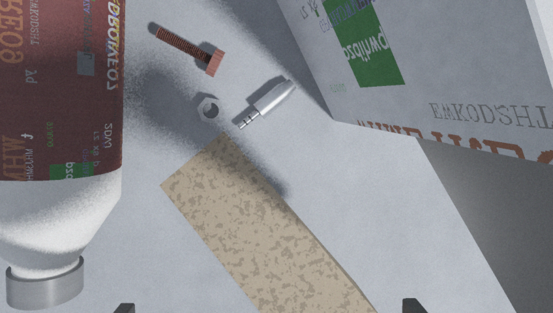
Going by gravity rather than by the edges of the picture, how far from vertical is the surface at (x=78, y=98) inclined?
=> 43 deg
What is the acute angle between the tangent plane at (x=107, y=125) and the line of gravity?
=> 21 deg
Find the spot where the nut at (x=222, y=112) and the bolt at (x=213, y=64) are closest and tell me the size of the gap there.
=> 11 mm
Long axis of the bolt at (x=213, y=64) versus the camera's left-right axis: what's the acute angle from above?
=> 28 deg
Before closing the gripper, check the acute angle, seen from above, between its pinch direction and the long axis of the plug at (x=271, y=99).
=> 38 deg
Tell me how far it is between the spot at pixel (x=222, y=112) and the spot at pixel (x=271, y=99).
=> 27 mm
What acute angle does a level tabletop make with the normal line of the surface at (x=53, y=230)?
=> 50 deg
